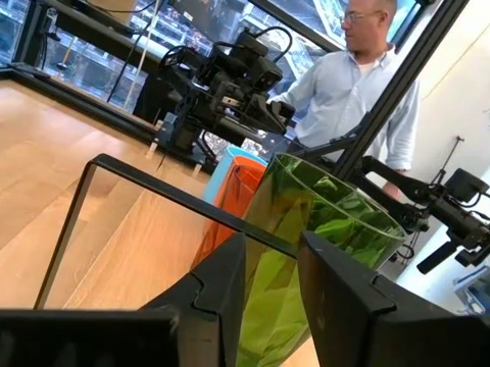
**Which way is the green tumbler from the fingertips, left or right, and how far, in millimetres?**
23 mm right.

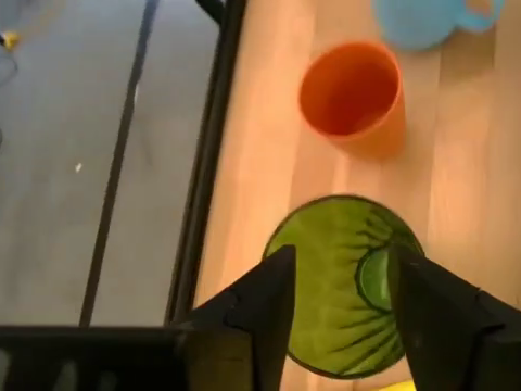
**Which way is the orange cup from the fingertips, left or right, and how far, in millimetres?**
22 mm right.

